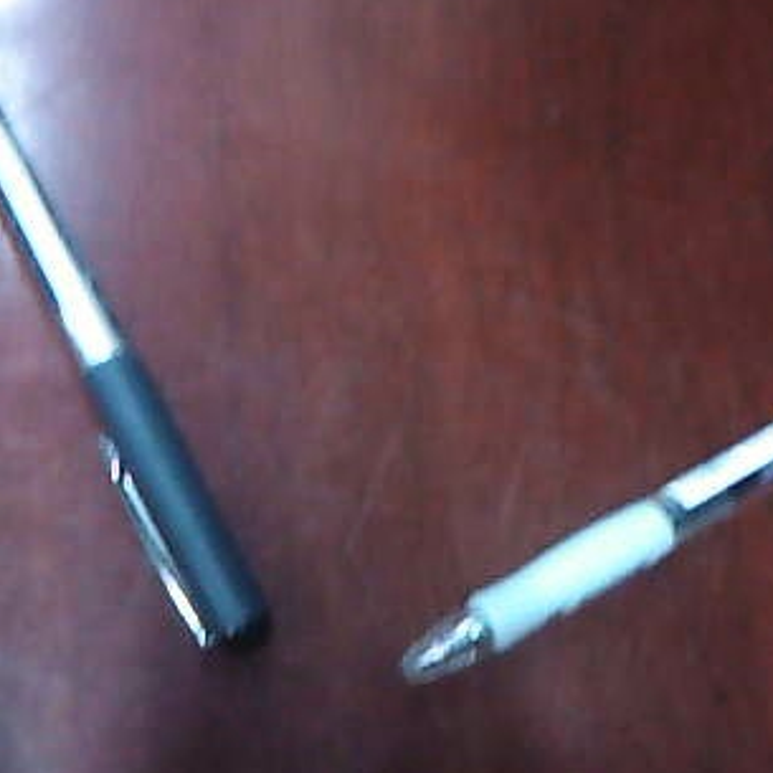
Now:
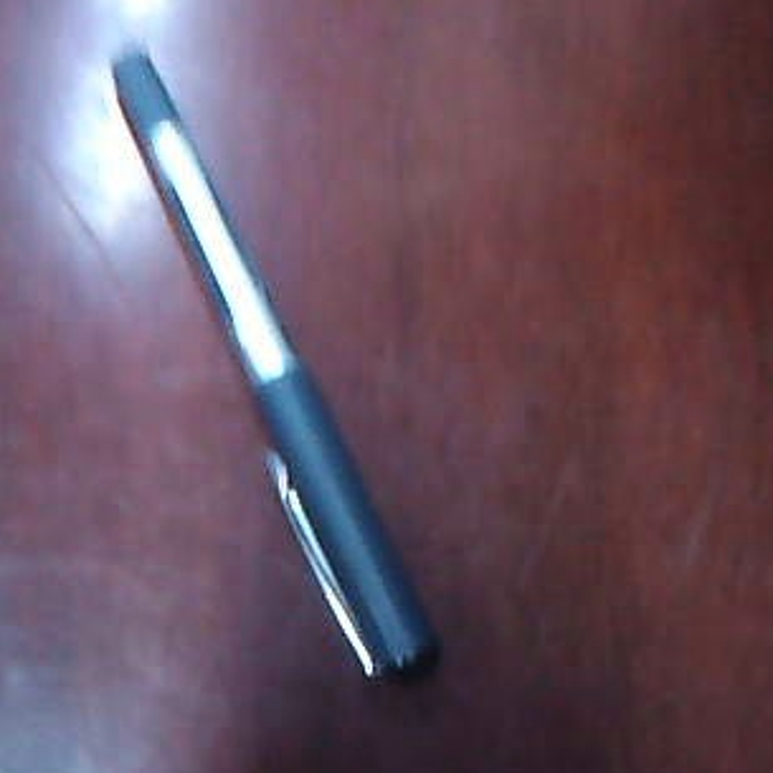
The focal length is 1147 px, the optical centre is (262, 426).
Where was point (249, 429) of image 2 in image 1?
[81, 414]
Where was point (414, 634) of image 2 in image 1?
[246, 607]
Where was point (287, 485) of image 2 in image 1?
[119, 469]
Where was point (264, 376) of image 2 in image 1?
[93, 363]
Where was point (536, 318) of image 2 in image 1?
[356, 298]
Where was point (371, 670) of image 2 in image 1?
[205, 643]
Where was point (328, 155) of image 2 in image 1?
[152, 145]
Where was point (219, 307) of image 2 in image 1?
[46, 297]
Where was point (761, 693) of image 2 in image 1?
[571, 641]
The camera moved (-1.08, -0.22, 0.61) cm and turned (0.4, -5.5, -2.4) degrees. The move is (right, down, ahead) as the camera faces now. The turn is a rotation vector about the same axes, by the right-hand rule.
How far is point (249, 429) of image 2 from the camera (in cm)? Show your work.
Match in image 1: (81, 414)
Lens distortion: small
Corrected for the turn = (81, 414) rotated by (-0.4, 5.5, 2.4) degrees = (193, 417)
Parallax in x = 193 - 249 = -56 px
Pixels from centre = 193 - 262 = -69 px
Depth = (focal length * move right - pixels from centre * move ahead) / parallax = (1147 * (-1.08) - (-69) * 0.61) / (-56) = (-1238.76 - (-42.09)) / (-56) = -1196.67 / (-56) = 21.4 cm
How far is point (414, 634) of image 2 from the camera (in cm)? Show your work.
Match in image 1: (246, 607)
Lens distortion: small
Corrected for the turn = (246, 607) rotated by (-0.4, 5.5, 2.4) degrees = (349, 617)
Parallax in x = 349 - 414 = -65 px
Pixels from centre = 349 - 262 = 87 px
Depth = (focal length * move right - pixels from centre * move ahead) / parallax = (1147 * (-1.08) - 87 * 0.61) / (-65) = (-1238.76 - 53.07) / (-65) = -1291.83 / (-65) = 19.9 cm
